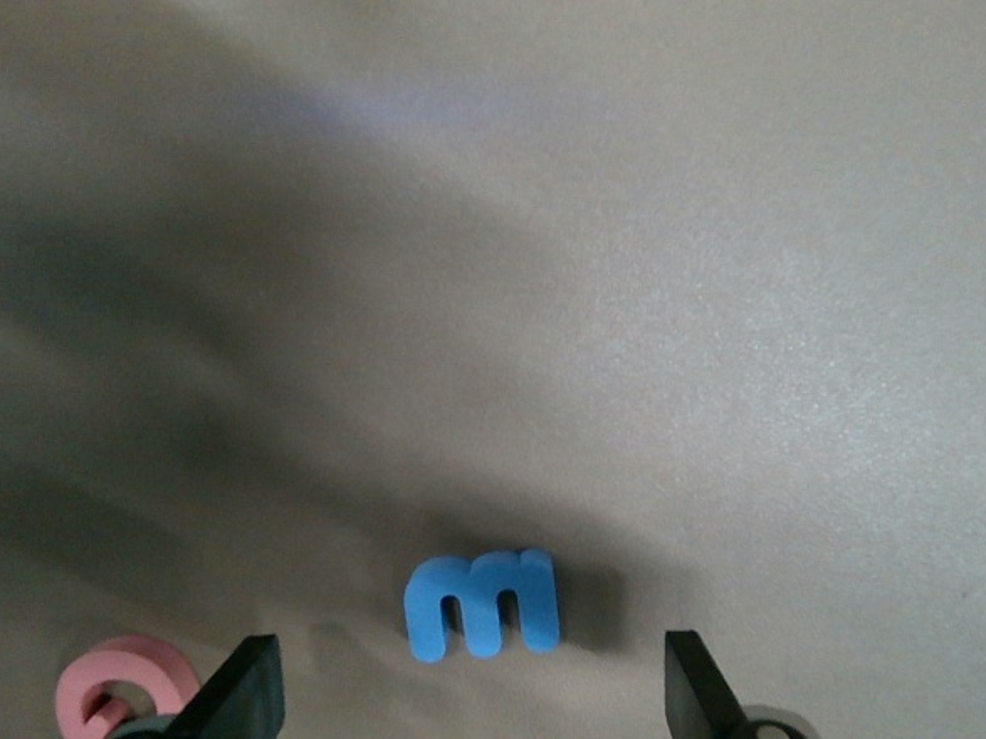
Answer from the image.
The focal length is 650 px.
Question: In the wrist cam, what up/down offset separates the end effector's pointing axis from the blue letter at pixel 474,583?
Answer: 1.9 centimeters up

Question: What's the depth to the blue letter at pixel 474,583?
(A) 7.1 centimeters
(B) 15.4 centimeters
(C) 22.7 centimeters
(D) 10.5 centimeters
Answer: (B)

